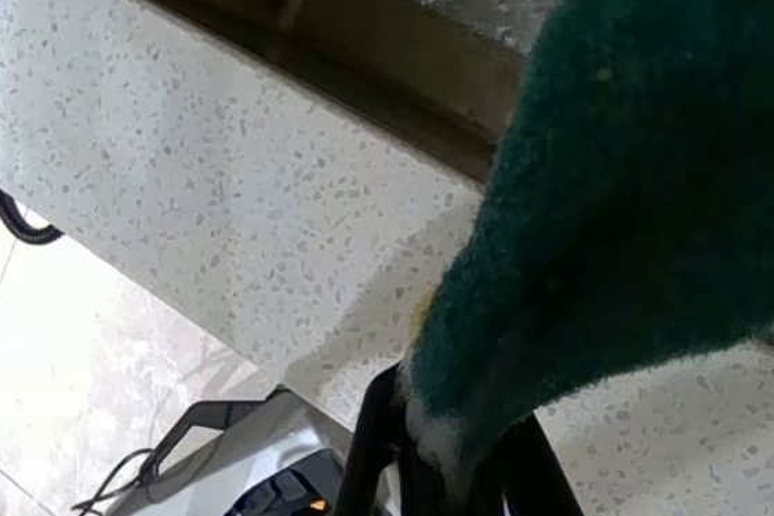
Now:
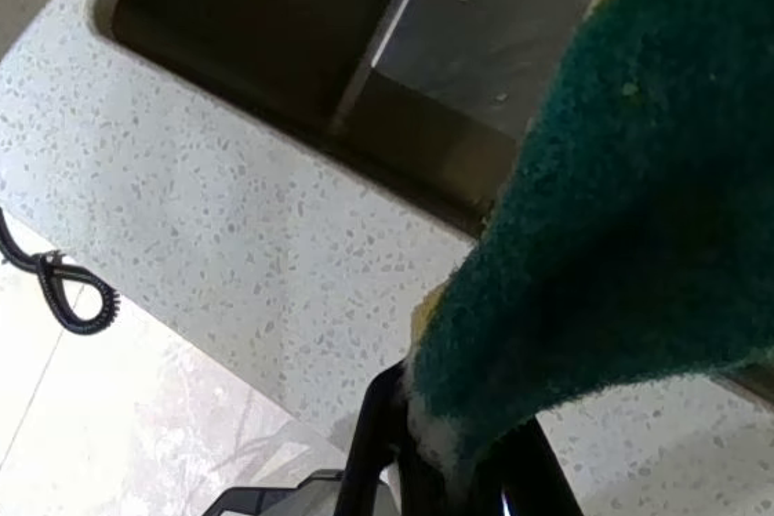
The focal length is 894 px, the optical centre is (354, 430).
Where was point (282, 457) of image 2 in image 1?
[248, 367]
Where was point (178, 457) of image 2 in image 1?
[144, 369]
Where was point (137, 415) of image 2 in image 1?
[98, 328]
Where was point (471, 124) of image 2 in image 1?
[432, 16]
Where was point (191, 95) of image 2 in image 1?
out of view
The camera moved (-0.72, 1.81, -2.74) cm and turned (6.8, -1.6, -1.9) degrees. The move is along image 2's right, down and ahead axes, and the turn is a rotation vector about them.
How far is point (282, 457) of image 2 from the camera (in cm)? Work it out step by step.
In image 1: (248, 367)
Lens distortion: small
Corrected for the turn = (248, 367) rotated by (-6.8, 1.6, 1.9) degrees = (274, 470)
Shift in y = 470 - 457 = 13 px
Pixels from centre = 470 - 430 = 40 px
Depth = (focal length * move down - pixels from centre * move ahead) / shift = (894 * 1.81 - 40 * (-2.74)) / 13 = (1618.14 - (-109.6)) / 13 = 1727.74 / 13 = 132.9 cm
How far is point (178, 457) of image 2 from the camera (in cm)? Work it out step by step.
In image 1: (144, 369)
Lens distortion: small
Corrected for the turn = (144, 369) rotated by (-6.8, 1.6, 1.9) degrees = (171, 469)
Shift in y = 469 - 457 = 12 px
Pixels from centre = 469 - 430 = 39 px
Depth = (focal length * move down - pixels from centre * move ahead) / shift = (894 * 1.81 - 39 * (-2.74)) / 12 = (1618.14 - (-106.86)) / 12 = 1725 / 12 = 143.8 cm
